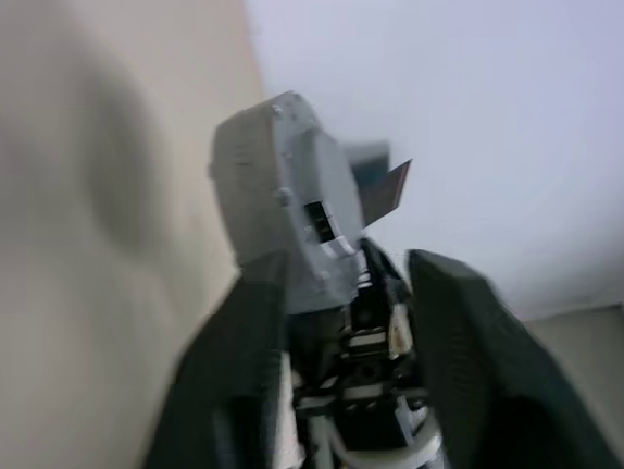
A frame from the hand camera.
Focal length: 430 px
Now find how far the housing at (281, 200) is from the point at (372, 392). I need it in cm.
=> Around 12.5 cm.
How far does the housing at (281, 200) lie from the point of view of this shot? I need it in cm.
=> Around 11.2 cm.
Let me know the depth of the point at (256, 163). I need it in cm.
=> Around 11.5 cm.
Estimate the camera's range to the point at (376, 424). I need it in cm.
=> Around 20.2 cm.
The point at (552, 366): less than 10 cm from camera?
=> Yes.
